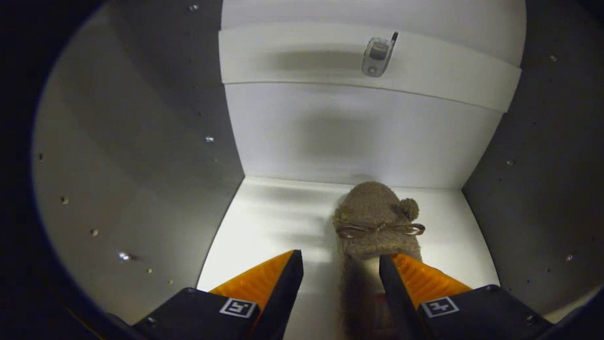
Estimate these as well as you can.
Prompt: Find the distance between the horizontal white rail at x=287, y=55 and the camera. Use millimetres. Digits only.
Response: 178

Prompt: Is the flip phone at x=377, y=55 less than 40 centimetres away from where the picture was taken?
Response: Yes

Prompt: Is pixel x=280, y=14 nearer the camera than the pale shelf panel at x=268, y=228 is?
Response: Yes

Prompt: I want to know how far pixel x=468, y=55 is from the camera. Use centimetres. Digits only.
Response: 13.1

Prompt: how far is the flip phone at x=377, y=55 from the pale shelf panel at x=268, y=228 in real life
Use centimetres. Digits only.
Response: 23.7

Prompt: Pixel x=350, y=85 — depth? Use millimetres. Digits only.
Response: 189

